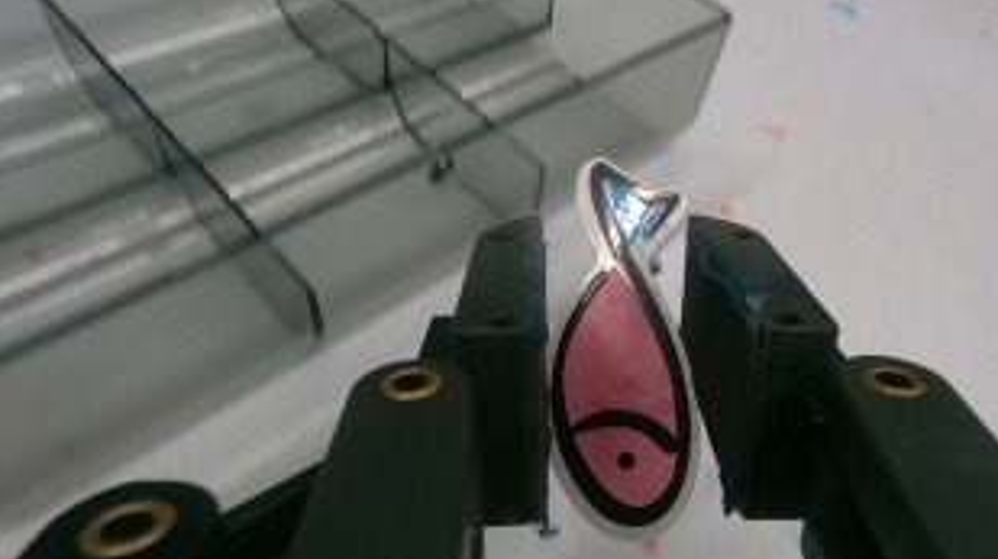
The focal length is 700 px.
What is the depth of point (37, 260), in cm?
15.2
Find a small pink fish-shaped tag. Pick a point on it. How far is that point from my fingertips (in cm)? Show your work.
Where the fingertips would meet: pixel (609, 293), depth ≈ 10.8 cm
Small pink fish-shaped tag: pixel (628, 405), depth ≈ 9.3 cm
Ahead = object depth - fingertip depth = 9.3 - 10.8 = -1.5 cm
Right of the fingertips ≈ 0.2 cm
Down from the fingertips ≈ 1.5 cm
Straight-line distance = sqrt(ahead^2 + right^2 + down^2) = sqrt((-1.5)^2 + 0.2^2 + 1.5^2) = 2.1 cm
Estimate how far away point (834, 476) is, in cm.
7.6
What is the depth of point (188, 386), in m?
0.133
